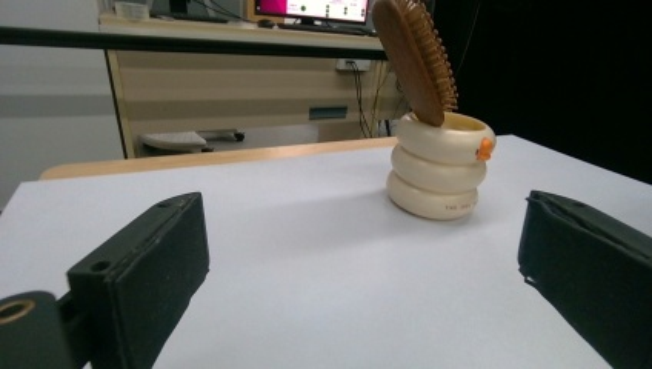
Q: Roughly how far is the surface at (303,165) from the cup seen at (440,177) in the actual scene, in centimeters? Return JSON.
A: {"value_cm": 19.7}
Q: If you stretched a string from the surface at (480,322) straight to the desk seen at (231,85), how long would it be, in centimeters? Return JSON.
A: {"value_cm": 137.7}
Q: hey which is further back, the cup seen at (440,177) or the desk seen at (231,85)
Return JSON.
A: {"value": "desk"}
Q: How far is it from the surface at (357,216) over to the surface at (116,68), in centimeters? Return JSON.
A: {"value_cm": 124.6}
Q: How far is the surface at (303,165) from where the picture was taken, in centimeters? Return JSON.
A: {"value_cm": 46.4}
